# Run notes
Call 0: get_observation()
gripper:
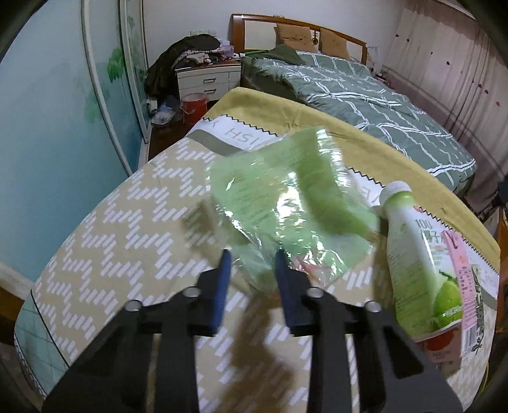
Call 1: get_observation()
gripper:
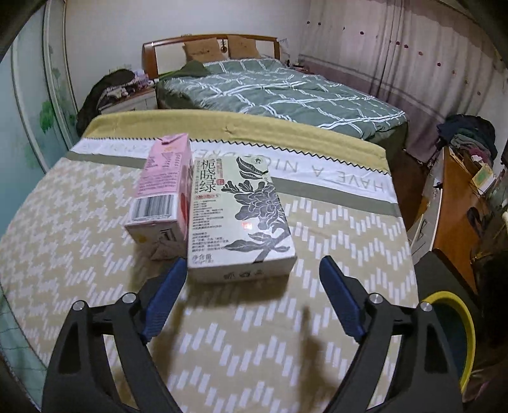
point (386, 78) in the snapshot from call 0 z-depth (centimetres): 206.8
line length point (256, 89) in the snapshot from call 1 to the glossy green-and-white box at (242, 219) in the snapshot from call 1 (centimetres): 118.2
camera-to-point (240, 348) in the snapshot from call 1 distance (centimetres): 10.5
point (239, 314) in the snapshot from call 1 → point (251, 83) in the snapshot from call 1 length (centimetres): 139.8
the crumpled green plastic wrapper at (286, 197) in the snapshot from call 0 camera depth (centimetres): 14.8
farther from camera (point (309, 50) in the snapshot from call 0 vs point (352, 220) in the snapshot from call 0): point (309, 50) in the snapshot from call 0
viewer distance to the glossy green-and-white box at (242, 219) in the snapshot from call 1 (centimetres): 13.8
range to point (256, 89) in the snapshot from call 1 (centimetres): 105.7
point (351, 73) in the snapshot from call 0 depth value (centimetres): 151.9
